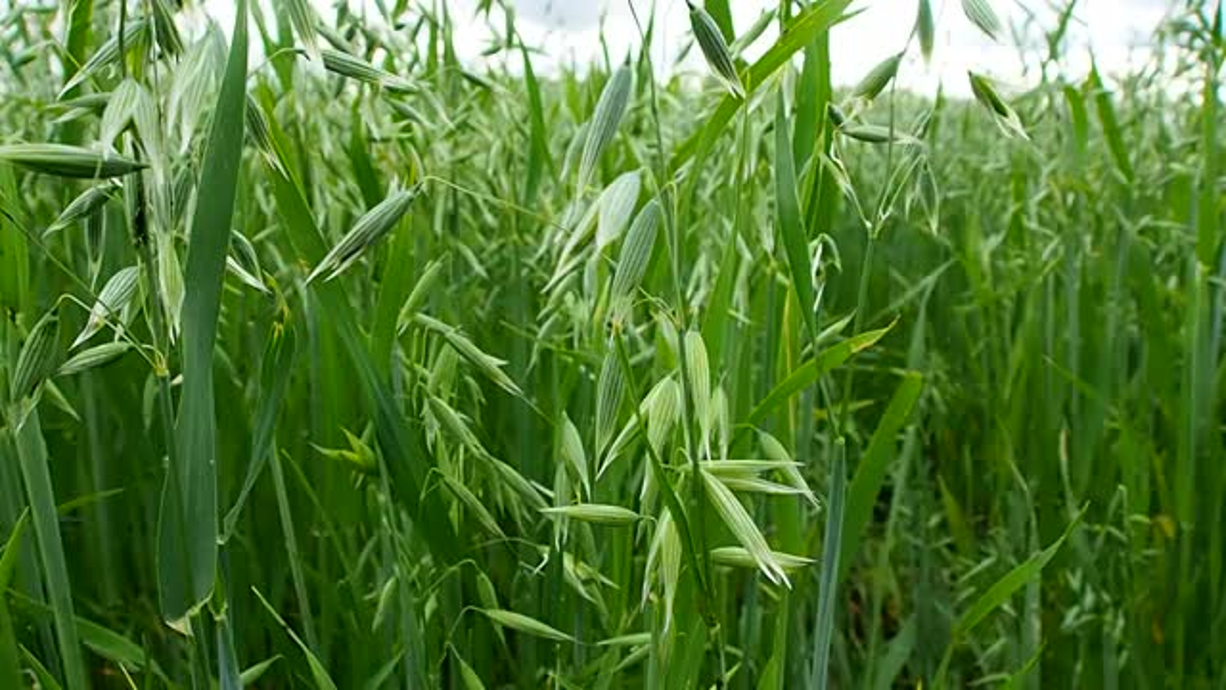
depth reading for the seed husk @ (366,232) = 34.8 cm.
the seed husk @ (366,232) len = 2.6 cm.
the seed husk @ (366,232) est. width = 0.5 cm.
